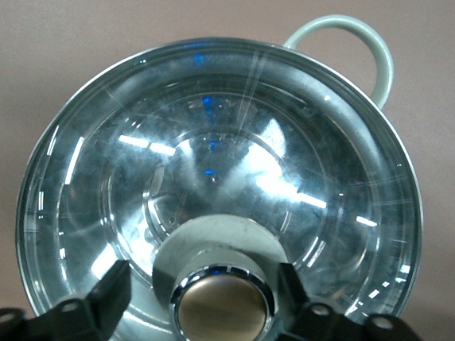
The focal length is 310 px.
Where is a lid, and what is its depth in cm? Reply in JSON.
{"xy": [197, 128], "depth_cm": 22.1}
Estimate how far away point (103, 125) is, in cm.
18.3
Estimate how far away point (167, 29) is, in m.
0.285
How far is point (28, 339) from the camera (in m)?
0.100
